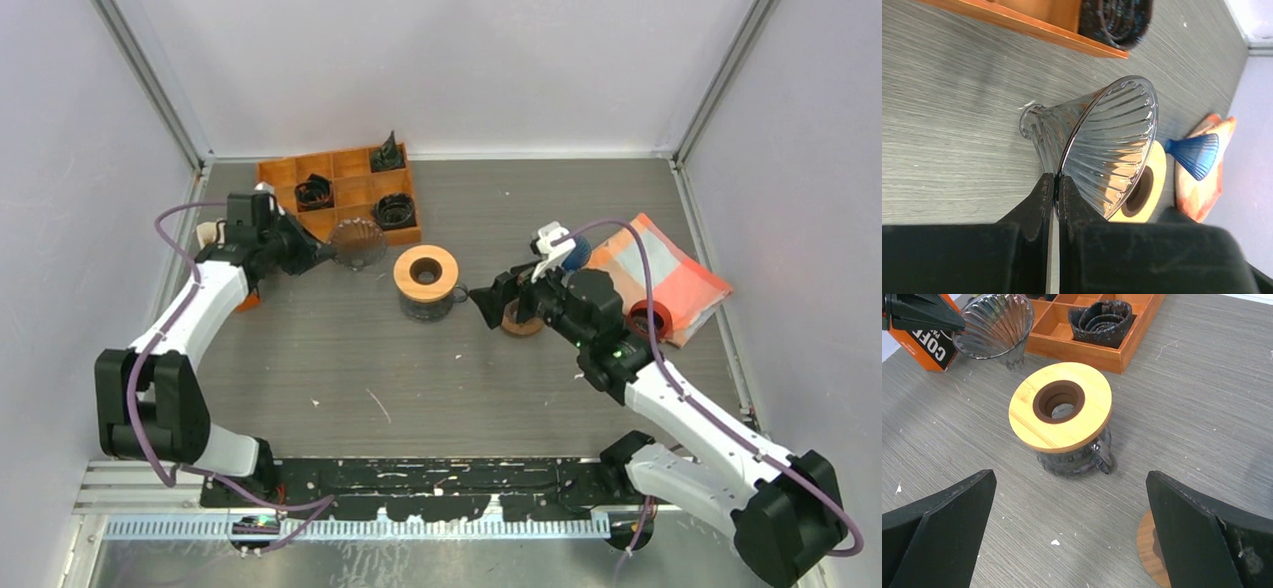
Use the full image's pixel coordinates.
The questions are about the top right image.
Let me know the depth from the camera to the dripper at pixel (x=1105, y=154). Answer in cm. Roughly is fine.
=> 21cm
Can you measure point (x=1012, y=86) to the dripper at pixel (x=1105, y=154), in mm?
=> 131mm
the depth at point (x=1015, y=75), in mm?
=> 272mm
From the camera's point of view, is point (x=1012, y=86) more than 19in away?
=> Nope
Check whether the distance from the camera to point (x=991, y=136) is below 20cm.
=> Nope
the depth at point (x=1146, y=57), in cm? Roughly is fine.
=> 43cm
